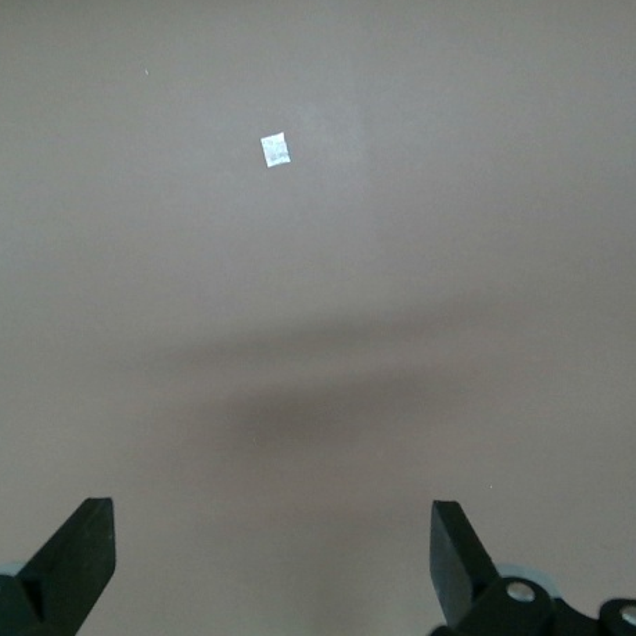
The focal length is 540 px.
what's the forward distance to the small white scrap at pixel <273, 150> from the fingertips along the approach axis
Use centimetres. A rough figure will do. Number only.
40
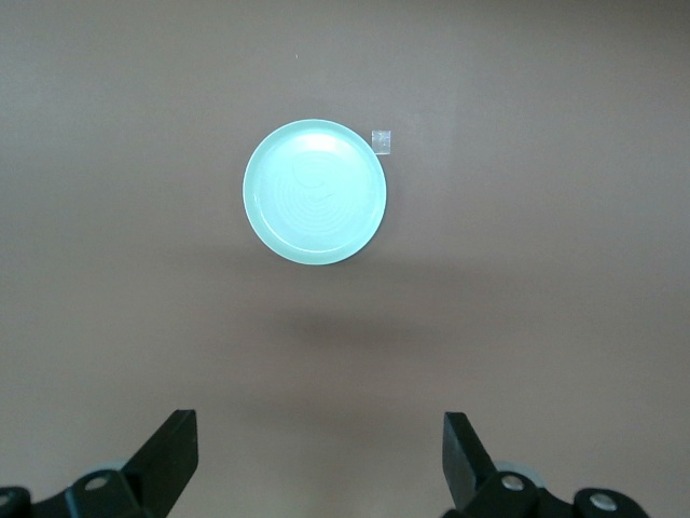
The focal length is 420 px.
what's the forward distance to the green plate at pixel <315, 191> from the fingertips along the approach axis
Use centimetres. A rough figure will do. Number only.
40
